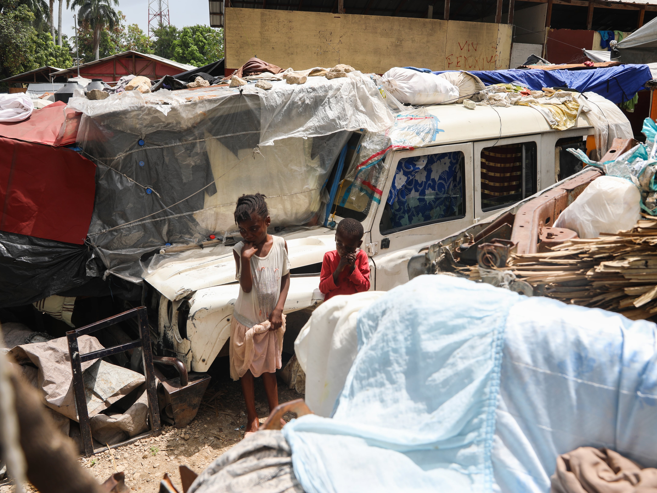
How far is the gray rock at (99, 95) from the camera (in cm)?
368.4
